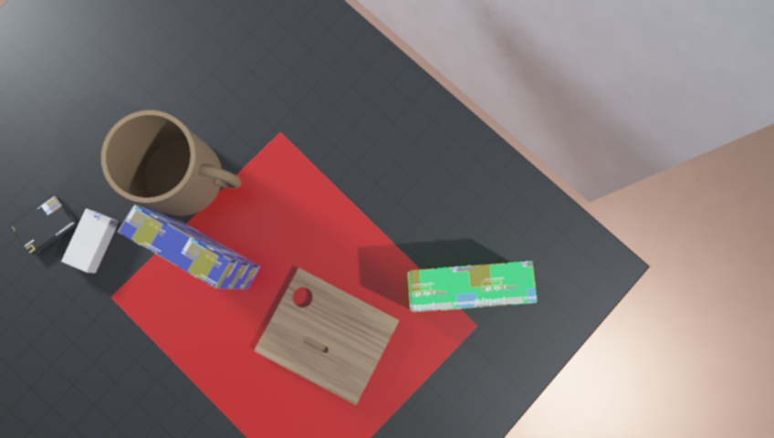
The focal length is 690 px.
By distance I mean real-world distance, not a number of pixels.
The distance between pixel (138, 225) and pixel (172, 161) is 6.3in.
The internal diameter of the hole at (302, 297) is 0.8in.
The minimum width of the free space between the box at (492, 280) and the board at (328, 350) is 0.6in.
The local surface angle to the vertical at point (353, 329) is 90°.
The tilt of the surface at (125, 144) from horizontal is 90°.
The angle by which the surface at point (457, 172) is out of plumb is 90°.
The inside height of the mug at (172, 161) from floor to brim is 4.1in.
